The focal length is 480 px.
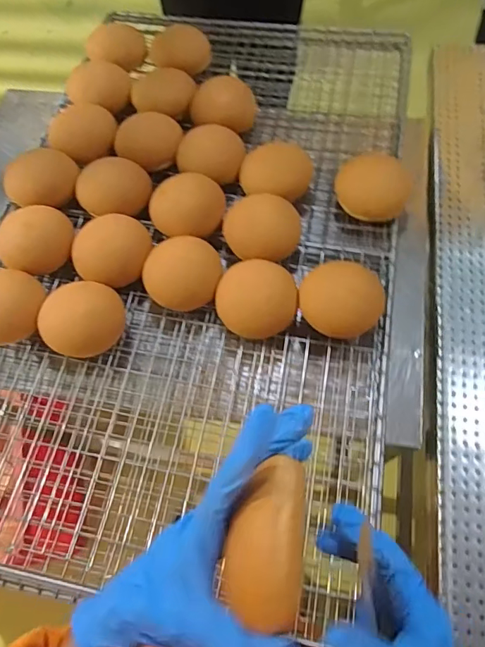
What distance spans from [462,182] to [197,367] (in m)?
0.466

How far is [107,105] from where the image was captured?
72.9cm

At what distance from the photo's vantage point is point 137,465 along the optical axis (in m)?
0.528

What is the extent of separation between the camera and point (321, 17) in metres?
2.192

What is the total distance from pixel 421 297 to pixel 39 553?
534 mm

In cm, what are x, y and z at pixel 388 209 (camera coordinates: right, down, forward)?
(19.6, -15.3, 64.2)

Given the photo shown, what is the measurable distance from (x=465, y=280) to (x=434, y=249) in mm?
58

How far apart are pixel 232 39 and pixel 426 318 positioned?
22.72 inches

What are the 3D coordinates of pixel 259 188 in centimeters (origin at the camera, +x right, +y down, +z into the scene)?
(2.3, -18.4, 65.0)

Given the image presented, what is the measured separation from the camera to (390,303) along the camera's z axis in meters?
0.598

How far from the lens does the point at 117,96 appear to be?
73.7 cm

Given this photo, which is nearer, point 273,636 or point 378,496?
point 273,636

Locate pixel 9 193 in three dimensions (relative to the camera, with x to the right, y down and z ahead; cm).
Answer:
(-31.5, -17.6, 64.6)

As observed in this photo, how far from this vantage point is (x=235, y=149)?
2.249 ft

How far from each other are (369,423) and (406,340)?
13.8cm

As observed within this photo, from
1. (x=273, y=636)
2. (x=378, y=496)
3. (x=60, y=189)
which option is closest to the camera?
(x=273, y=636)

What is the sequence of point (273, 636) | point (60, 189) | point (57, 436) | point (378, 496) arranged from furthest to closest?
point (60, 189) → point (57, 436) → point (378, 496) → point (273, 636)

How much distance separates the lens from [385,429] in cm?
52.5

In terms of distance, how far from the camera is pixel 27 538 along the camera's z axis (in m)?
0.489

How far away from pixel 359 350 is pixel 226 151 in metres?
0.340

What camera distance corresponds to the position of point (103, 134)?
0.720 meters

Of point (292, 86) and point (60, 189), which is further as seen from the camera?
point (292, 86)

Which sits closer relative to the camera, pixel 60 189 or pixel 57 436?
pixel 57 436
